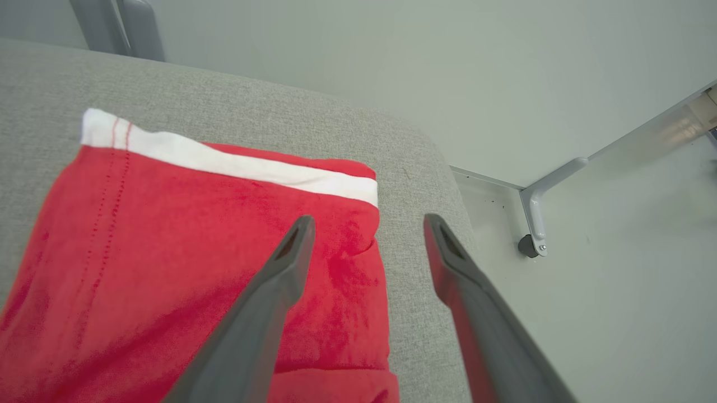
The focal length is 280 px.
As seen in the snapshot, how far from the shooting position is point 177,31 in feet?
1.46

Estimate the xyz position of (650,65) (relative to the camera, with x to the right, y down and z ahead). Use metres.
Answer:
(0.583, -0.268, 0.510)

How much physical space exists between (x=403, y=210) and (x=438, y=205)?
4.4cm

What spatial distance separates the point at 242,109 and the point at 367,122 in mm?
121

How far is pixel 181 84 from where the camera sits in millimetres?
212

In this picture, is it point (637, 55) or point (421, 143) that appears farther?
point (637, 55)

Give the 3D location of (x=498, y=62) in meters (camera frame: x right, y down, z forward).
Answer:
(0.284, -0.276, 0.541)

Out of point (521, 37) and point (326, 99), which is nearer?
point (326, 99)

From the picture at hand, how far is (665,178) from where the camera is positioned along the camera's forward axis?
95.7cm

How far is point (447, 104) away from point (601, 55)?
29.5 cm

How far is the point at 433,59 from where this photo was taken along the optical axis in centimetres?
53.5

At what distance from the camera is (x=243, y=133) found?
20.7 centimetres

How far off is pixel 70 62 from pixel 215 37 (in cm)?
33.0

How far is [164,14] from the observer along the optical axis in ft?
1.38

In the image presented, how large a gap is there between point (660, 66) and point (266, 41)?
0.77 metres

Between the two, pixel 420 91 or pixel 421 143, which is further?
pixel 420 91

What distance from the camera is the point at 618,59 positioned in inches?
19.96

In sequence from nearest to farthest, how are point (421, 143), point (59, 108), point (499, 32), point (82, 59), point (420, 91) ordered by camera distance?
point (59, 108) → point (82, 59) → point (421, 143) → point (499, 32) → point (420, 91)

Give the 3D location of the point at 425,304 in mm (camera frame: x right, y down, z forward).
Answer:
(50, 75, 198)

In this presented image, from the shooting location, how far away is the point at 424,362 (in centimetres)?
17.6

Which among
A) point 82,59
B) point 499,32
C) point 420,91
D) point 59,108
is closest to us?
point 59,108

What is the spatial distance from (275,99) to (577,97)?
67.0cm

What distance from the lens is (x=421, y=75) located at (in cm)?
56.4
